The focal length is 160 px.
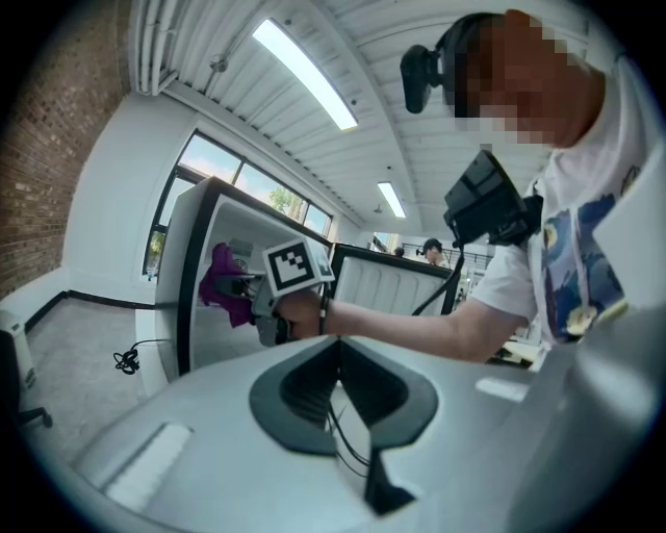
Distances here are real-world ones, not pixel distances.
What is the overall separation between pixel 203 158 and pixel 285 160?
1.262 meters

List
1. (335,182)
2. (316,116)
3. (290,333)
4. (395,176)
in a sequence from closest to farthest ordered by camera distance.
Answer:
(290,333)
(316,116)
(395,176)
(335,182)

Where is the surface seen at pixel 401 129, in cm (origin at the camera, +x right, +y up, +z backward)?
(72.4, 144.3, -133.8)

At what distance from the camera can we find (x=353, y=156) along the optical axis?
79.49 inches

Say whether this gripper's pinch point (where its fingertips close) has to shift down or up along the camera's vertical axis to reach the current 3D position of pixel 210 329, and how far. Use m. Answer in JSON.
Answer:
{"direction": "down", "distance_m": 0.153}

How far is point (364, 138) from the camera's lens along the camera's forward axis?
5.373 feet

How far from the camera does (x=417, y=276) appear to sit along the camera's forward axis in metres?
0.427

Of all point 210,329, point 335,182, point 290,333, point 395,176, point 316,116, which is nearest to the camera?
point 290,333

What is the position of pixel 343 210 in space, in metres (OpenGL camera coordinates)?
(0.214, 1.229, -3.726)

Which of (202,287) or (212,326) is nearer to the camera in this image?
(202,287)

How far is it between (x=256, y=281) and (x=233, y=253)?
284mm

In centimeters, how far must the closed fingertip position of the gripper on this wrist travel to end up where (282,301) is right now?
11.8

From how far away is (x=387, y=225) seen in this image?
4173mm

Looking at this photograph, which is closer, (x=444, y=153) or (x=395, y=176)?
(x=444, y=153)

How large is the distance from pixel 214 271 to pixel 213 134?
2.630 meters

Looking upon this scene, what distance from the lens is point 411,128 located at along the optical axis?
4.201 ft

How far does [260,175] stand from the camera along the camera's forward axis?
7.697ft

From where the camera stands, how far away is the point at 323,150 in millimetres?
2021

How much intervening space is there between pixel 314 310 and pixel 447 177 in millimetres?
2593

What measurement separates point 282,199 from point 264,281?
305.5 centimetres

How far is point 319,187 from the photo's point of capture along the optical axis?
2987 mm

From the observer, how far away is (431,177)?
1925 millimetres

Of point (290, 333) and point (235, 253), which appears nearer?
point (290, 333)

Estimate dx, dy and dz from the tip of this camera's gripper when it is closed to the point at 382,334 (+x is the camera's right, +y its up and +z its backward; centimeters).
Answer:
(5.9, -5.1, -9.3)

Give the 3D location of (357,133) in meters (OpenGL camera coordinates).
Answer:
(0.270, 1.547, -1.581)

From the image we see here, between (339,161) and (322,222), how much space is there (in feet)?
5.617

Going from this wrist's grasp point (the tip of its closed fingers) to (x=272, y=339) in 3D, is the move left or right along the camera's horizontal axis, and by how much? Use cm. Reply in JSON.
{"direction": "left", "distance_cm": 9.8}
